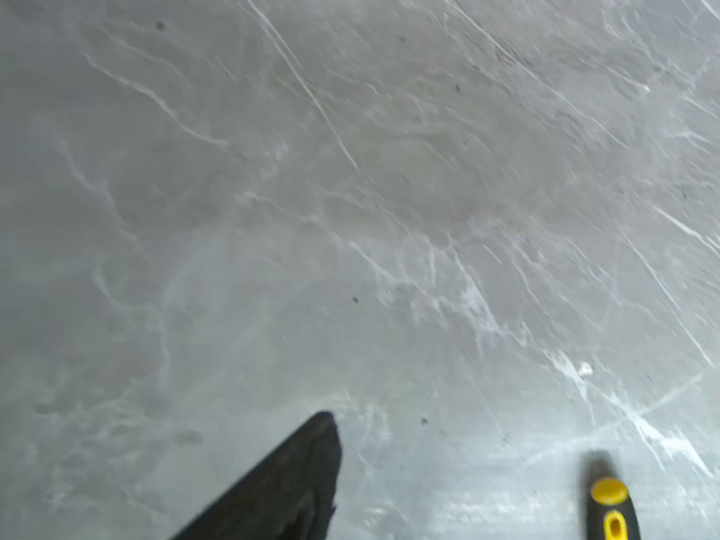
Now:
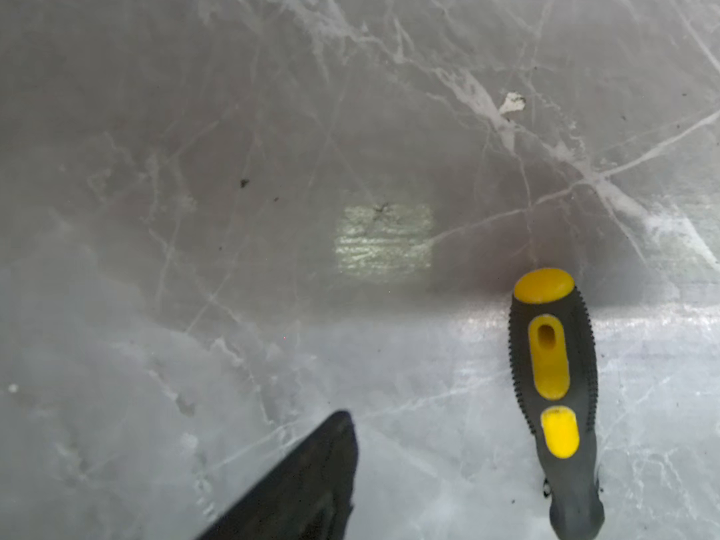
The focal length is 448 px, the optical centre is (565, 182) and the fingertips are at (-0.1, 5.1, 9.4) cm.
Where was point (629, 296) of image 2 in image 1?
[655, 495]
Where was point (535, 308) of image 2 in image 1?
[607, 507]
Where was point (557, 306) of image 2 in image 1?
[621, 506]
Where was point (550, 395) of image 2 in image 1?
out of view
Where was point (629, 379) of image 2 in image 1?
out of view
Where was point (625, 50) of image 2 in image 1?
[648, 338]
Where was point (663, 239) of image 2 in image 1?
[675, 455]
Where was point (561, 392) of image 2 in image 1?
out of view
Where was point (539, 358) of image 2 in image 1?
out of view
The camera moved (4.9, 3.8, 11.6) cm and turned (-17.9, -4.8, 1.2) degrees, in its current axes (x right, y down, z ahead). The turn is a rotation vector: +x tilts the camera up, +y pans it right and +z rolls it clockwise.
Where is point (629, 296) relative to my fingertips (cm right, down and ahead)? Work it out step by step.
In image 1: (655, 495)
Lens distortion: small
With the camera's turn undone = (655, 495) rotated by (17.9, 4.8, -1.2) degrees = (683, 321)
Shift in x = 683 - 629 = 54 px
Pixels from centre = 683 - 565 = 118 px
Depth = (focal length · move right - pixels from centre · move ahead) / shift = (448 · 4.9 - 118 · 11.6) / 54 = (2195.2 - 1368.8) / 54 = 826.4 / 54 = 15.3 cm
Right of the camera ≈ 2.2 cm
Down from the camera ≈ 3.7 cm
Offset = (right, down, depth) - fingertips = (2.2, 3.7, 15.3) - (-0.1, 5.1, 9.4) = (2.3, -1.4, 5.9) cm
Is that point where the fingertips would close? no
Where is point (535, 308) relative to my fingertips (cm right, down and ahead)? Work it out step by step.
In image 1: (607, 507)
Lens distortion: small
With the camera's turn undone = (607, 507) rotated by (17.9, 4.8, -1.2) degrees = (641, 329)
Shift in x = 641 - 535 = 106 px
Pixels from centre = 641 - 565 = 76 px
Depth = (focal length · move right - pixels from centre · move ahead) / shift = (448 · 4.9 - 76 · 11.6) / 106 = (2195.2 - 881.6) / 106 = 1313.6 / 106 = 12.4 cm
Right of the camera ≈ -0.8 cm
Down from the camera ≈ 3.3 cm
Offset = (right, down, depth) - fingertips = (-0.8, 3.3, 12.4) - (-0.1, 5.1, 9.4) = (-0.7, -1.8, 3.0) cm
Is that point where the fingertips would close? no
